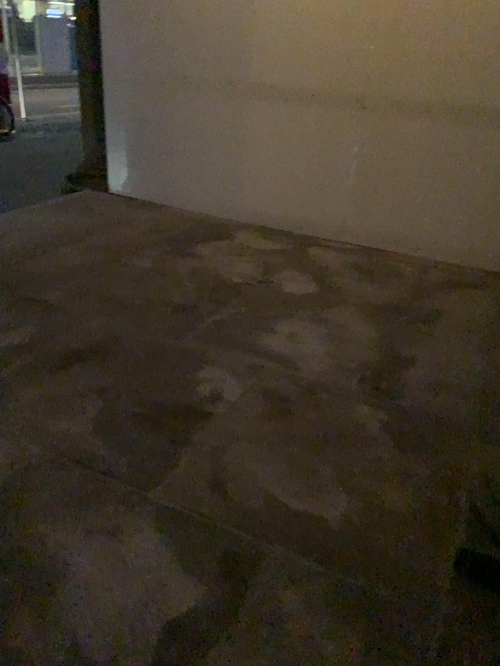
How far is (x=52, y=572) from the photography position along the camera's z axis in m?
1.64

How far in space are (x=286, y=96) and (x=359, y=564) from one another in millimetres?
3645

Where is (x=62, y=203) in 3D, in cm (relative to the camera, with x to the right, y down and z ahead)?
(-168, -111, 497)

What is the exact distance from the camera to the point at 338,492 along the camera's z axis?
2.02 metres

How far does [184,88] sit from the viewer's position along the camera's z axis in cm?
466

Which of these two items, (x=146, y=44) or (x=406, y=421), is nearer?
(x=406, y=421)

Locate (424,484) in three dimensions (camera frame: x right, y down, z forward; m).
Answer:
(0.66, 0.60, 2.08)

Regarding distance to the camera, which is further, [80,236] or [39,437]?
[80,236]

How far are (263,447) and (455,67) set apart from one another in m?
3.04

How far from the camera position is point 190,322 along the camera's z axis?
10.3 ft

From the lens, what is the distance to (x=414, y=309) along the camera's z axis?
348 centimetres

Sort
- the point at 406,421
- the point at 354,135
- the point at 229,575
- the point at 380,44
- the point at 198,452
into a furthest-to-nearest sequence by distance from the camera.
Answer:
the point at 354,135 → the point at 380,44 → the point at 406,421 → the point at 198,452 → the point at 229,575

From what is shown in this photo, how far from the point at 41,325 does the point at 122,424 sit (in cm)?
102

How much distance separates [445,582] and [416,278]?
8.54 ft

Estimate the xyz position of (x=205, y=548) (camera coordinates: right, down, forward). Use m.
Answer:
(-0.14, 0.71, 1.76)

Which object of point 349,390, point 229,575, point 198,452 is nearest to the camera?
point 229,575

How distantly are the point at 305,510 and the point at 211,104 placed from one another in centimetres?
371

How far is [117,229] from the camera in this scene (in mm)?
4480

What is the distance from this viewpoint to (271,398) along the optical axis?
8.28 ft

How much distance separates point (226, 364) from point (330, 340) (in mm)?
645

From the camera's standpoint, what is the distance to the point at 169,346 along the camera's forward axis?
9.47ft

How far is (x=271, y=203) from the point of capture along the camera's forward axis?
187 inches

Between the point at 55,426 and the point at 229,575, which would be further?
the point at 55,426
